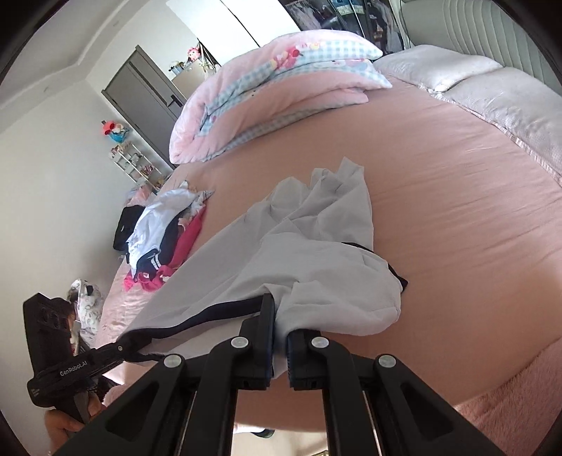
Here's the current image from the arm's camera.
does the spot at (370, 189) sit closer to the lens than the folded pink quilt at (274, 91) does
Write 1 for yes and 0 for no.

1

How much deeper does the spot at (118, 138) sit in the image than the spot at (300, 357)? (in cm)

183.6 cm more distance.

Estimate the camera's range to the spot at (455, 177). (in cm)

Around 26.2 cm.

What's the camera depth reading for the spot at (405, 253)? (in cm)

25.0 cm.

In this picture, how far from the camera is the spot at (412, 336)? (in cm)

18.9 cm or so.

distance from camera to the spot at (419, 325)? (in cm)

It's about 19.1 cm away.

